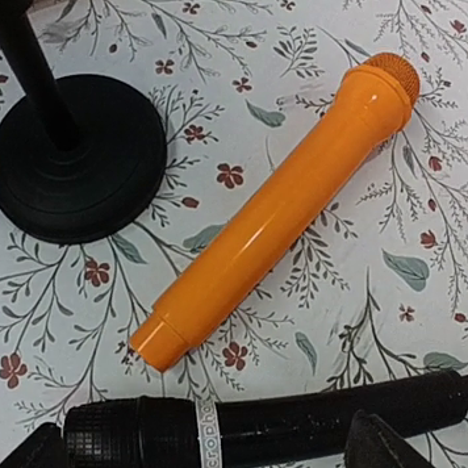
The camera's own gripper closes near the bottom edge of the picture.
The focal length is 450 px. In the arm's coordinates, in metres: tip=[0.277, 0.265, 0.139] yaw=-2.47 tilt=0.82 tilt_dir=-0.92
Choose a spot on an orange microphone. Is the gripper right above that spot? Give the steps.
Orange microphone: at (372, 107)
Going straight down, the gripper lands at: (204, 416)
Offset right in the picture ≈ 0.099 m
Offset up in the picture ≈ 0.157 m
Picture right, in the arm's axes = (cos(yaw), sin(yaw)) = (cos(-2.47), sin(-2.47)) = (-0.783, -0.622)
Picture up, in the arm's axes = (-sin(yaw), cos(yaw)) = (0.622, -0.783)
Move = offset right × picture right + offset up × picture up = 0.099 × (-0.783, -0.622) + 0.157 × (0.622, -0.783) = (0.020, -0.185) m
Goal = tip + move = (0.277, 0.265) + (0.020, -0.185) = (0.297, 0.080) m
Length of the move = √(0.020² + (-0.185)²) = 0.186 m
Lined up (within 0.02 m)? 0.186 ≥ 0.02, so no
